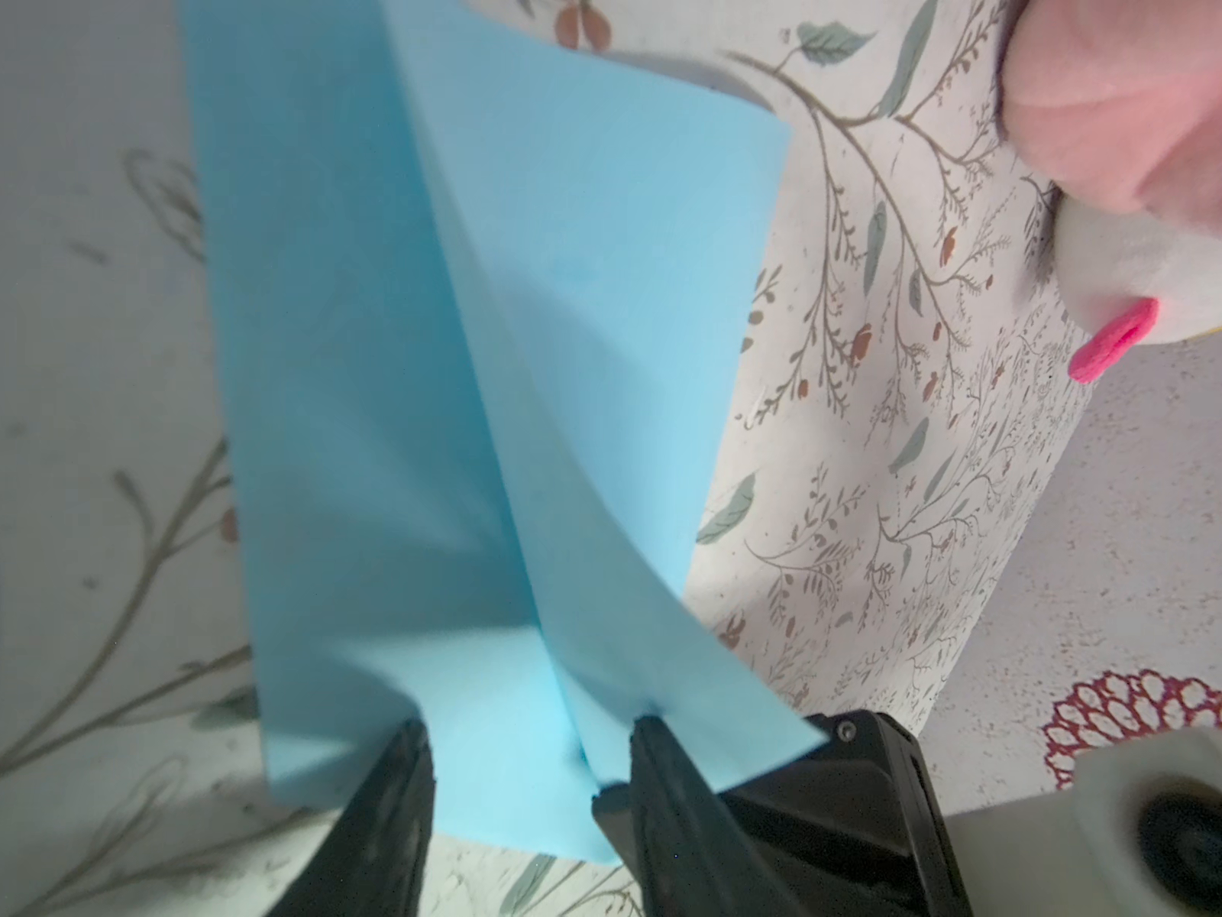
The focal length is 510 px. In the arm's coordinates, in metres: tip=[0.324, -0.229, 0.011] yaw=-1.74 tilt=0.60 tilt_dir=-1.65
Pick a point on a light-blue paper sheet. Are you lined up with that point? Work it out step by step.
Light-blue paper sheet: pixel (459, 422)
Where the gripper would land if lowered vertically: (492, 697)
Offset right in the picture ≈ -0.004 m
Offset up in the picture ≈ 0.057 m
Picture right, in the arm's axes = (cos(yaw), sin(yaw)) = (cos(-1.74), sin(-1.74)) = (-0.168, -0.986)
Picture up, in the arm's axes = (-sin(yaw), cos(yaw)) = (0.986, -0.168)
Move = offset right · picture right + offset up · picture up = -0.004 · (-0.168, -0.986) + 0.057 · (0.986, -0.168) = (0.057, -0.006) m
New position = tip + move = (0.324, -0.229) + (0.057, -0.006) = (0.381, -0.235) m
Length of the move = √(0.057² + (-0.006)²) = 0.057 m
Lined up (within 0.02 m)? 0.057 ≥ 0.02, so no
